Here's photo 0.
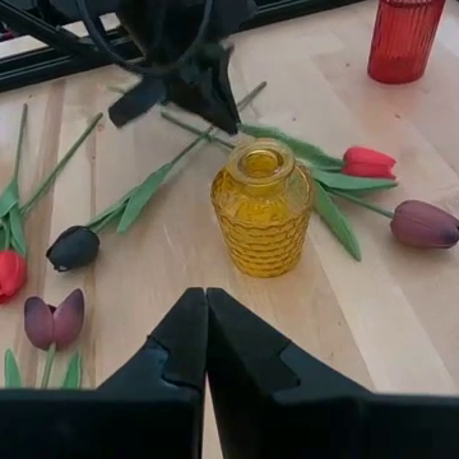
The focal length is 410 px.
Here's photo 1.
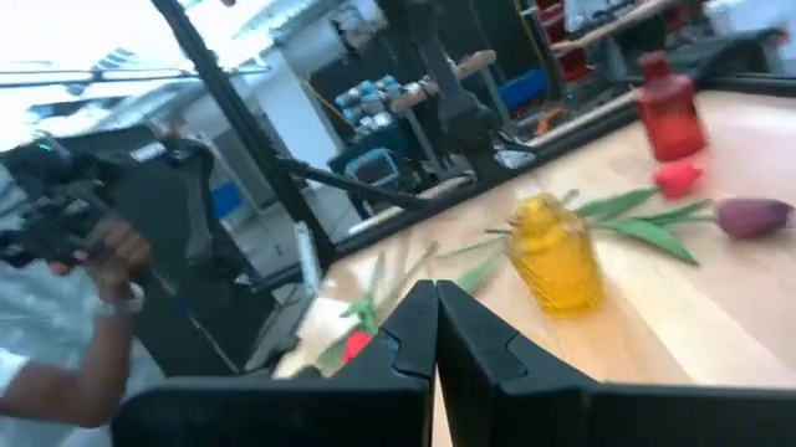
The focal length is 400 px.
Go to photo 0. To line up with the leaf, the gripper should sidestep left.
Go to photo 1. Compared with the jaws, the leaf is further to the right in the image.
